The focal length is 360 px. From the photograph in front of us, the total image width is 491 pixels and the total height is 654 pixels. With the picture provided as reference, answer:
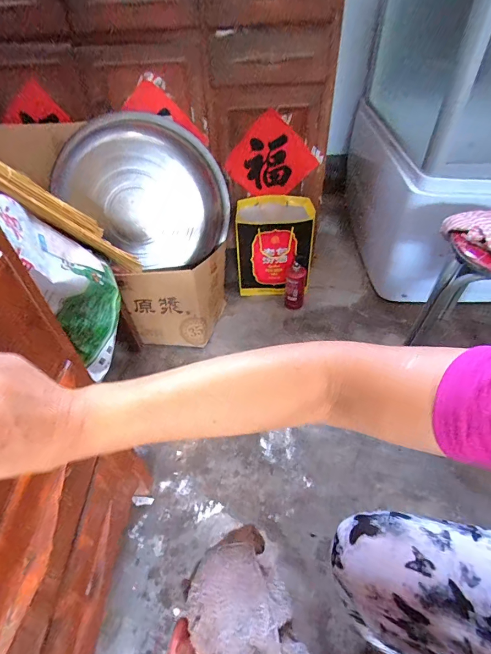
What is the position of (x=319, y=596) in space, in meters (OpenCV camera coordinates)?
(0.152, 0.555, 0.737)

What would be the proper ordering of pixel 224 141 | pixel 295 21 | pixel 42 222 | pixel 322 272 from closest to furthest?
pixel 42 222, pixel 295 21, pixel 224 141, pixel 322 272

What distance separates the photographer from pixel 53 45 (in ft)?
3.00

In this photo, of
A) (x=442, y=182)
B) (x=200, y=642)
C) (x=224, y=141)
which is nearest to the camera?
(x=200, y=642)

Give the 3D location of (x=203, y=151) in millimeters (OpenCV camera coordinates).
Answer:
(-125, -526, 1077)

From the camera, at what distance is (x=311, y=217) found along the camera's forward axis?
1.15m

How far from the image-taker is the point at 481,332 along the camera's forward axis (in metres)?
1.23

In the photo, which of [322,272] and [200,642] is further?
[322,272]

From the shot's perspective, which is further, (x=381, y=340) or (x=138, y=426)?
(x=381, y=340)

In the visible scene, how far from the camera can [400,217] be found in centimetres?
111.2

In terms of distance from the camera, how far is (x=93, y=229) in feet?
2.57

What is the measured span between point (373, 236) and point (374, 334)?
1.109 feet

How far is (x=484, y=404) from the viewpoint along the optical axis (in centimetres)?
22.7

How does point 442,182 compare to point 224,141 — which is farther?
point 224,141

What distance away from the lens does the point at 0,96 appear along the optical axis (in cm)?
100.1

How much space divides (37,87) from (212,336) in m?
0.87

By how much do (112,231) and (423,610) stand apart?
1.02 meters

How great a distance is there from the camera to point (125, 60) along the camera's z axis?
93.4 centimetres

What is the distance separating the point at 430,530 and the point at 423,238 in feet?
3.03

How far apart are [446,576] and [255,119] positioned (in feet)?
3.71

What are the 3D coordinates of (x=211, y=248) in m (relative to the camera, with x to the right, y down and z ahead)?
(-0.106, -0.242, 1.108)

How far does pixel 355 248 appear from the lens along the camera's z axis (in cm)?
128.6

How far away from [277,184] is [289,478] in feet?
3.02
